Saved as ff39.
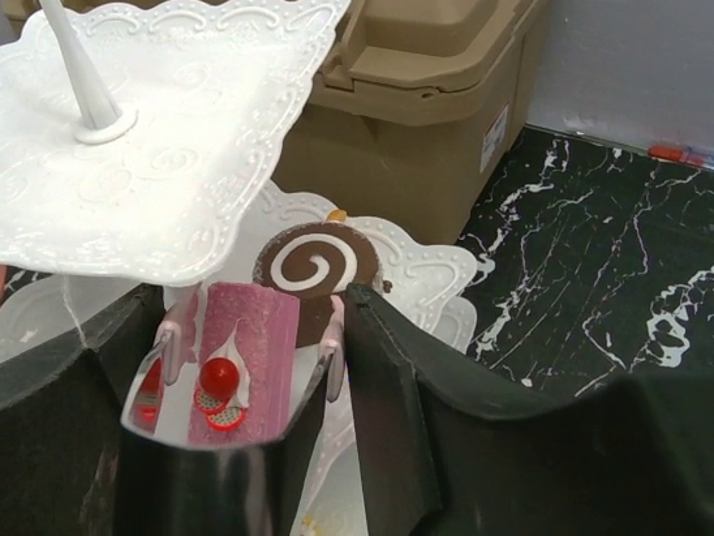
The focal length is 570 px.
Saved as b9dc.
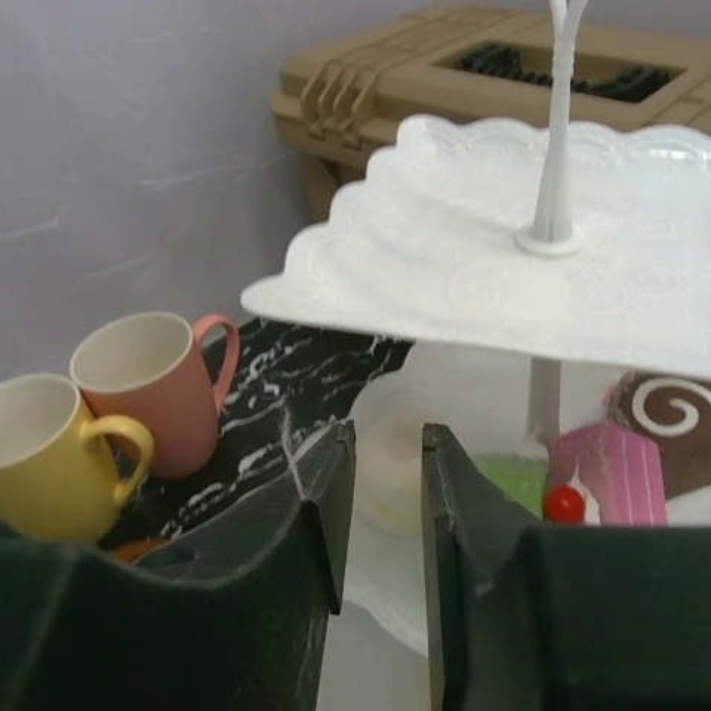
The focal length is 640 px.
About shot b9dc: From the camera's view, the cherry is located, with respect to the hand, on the right.
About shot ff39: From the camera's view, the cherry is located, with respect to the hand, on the left.
